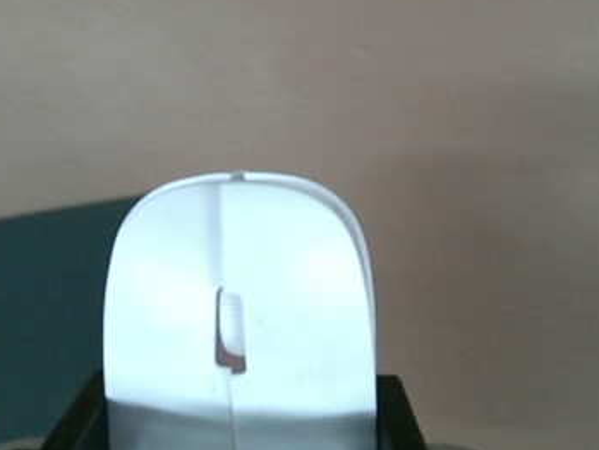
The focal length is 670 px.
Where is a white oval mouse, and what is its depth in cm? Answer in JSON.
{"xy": [241, 340], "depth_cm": 13.3}
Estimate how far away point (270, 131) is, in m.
0.28
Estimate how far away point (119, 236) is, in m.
0.14
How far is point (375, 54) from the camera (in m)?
0.27
